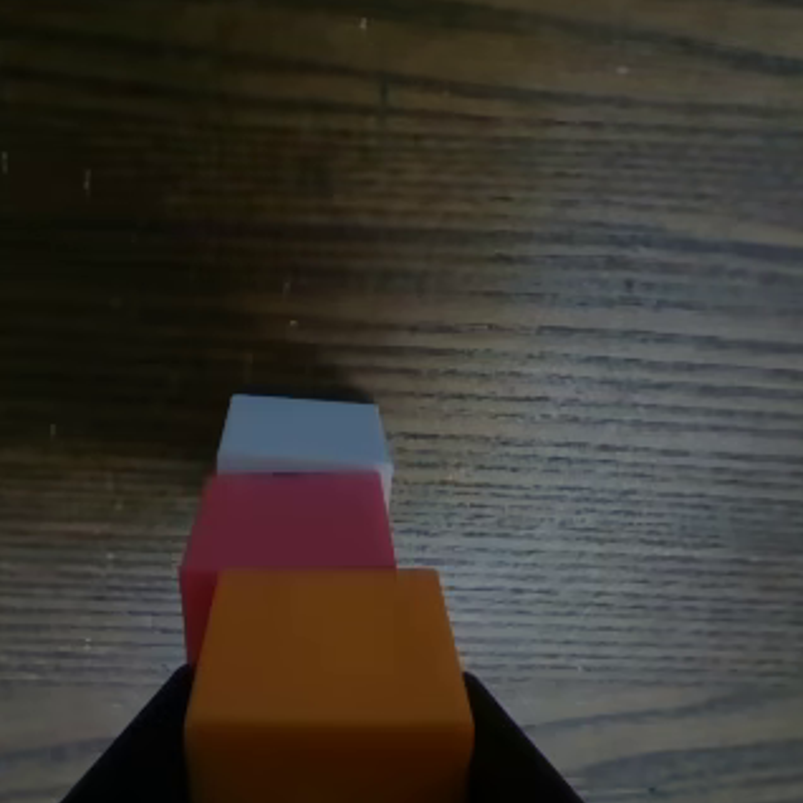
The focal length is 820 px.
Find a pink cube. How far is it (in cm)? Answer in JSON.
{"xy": [279, 518], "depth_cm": 11.0}
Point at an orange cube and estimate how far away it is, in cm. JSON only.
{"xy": [329, 725], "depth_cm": 7.6}
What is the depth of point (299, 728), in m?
0.076
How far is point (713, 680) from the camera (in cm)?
16.7
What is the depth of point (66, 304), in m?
0.137
